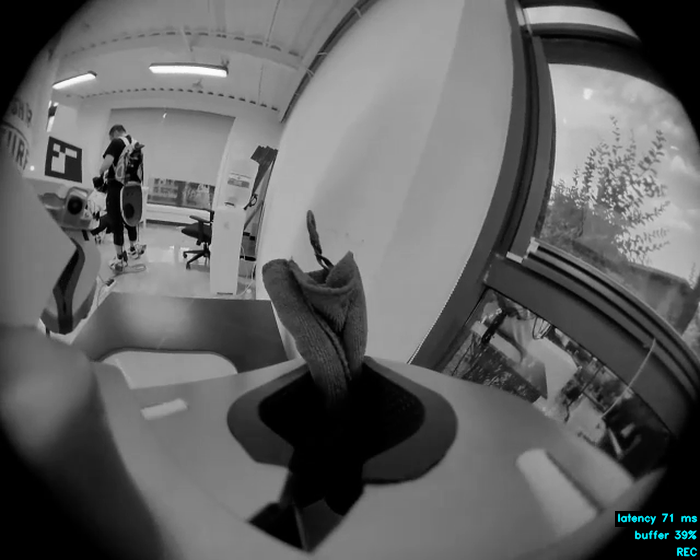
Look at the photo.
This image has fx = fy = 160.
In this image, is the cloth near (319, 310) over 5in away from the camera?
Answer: No.
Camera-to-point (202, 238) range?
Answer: 63.2in.
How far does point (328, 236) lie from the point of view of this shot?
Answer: 11.6in.
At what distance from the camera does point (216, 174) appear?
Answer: 107.5in.
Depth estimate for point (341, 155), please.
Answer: 11.6in.
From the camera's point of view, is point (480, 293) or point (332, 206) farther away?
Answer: Point (480, 293).
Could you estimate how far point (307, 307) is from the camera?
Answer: 3.5in.
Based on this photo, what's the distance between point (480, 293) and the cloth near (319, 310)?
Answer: 16.6in.
